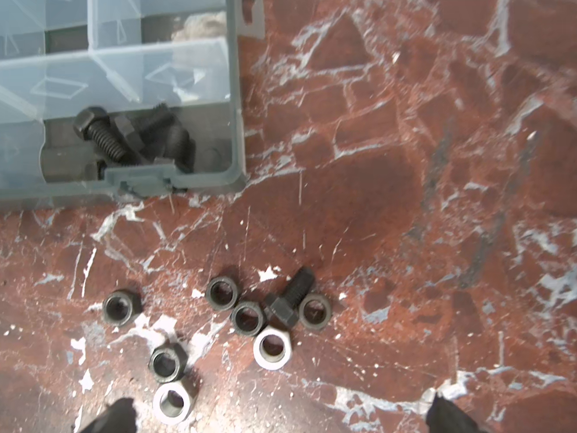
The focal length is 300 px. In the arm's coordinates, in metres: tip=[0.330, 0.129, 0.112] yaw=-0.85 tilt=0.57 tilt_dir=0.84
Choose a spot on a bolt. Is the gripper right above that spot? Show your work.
Bolt: at (282, 305)
Where the gripper would land: (287, 344)
Offset right in the image ≈ -0.002 m
Offset up in the image ≈ 0.023 m
Image right, in the arm's axes = (cos(yaw), sin(yaw)) = (cos(-0.85), sin(-0.85)) = (0.660, -0.751)
Image up, in the arm's axes = (-sin(yaw), cos(yaw)) = (0.751, 0.660)
Move = offset right × image right + offset up × image up = -0.002 × (0.660, -0.751) + 0.023 × (0.751, 0.660) = (0.016, 0.017) m
New position = tip + move = (0.330, 0.129) + (0.016, 0.017) = (0.346, 0.146) m
Distance to move = √(0.016² + 0.017²) = 0.023 m
Lined up (within 0.02 m)? 0.023 ≥ 0.02, so no
